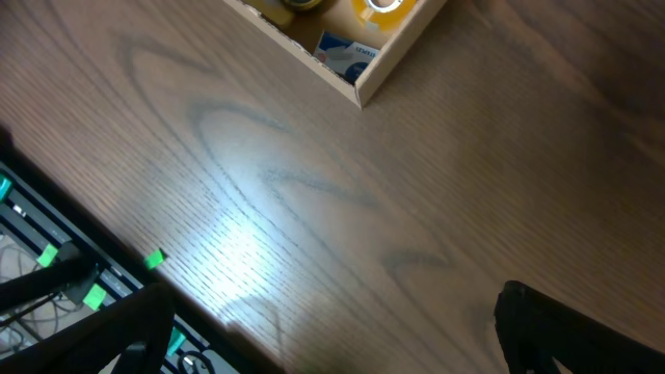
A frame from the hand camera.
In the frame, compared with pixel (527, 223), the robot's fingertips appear lower.
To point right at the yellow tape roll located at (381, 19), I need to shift 4.2cm right and 8.1cm up.
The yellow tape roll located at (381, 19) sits 28.1cm from the camera.
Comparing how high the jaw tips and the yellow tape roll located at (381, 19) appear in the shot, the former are lower.
